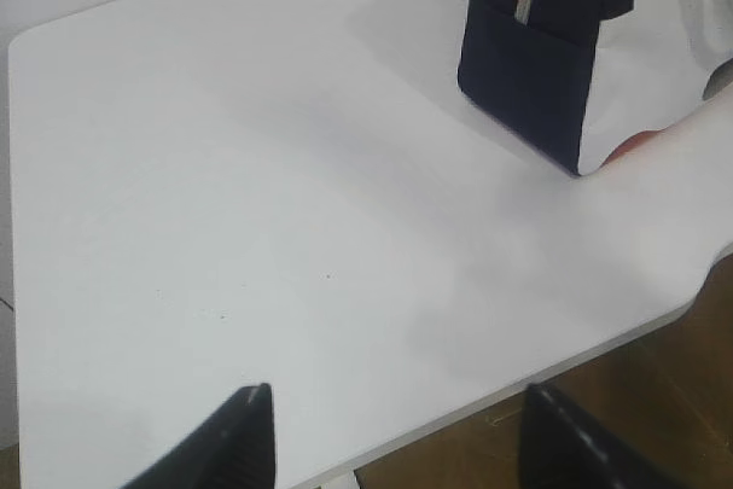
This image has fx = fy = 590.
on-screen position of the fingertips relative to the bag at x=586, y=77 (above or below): below
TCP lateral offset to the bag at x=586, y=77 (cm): right by 11.9
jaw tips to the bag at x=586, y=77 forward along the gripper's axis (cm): 28.5
